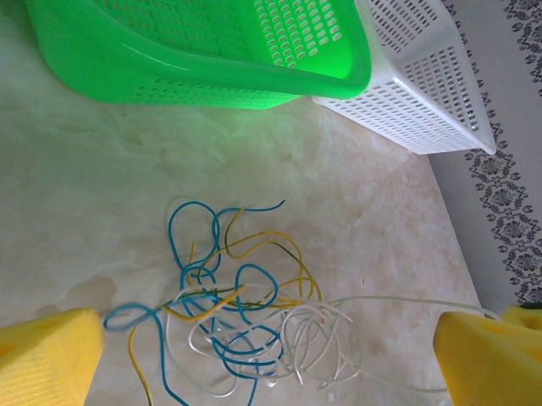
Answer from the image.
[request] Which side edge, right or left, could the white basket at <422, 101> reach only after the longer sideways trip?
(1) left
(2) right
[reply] (1)
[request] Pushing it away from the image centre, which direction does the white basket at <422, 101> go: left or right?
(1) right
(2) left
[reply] (1)
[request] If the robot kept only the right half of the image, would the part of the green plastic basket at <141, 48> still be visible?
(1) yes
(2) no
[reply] (2)
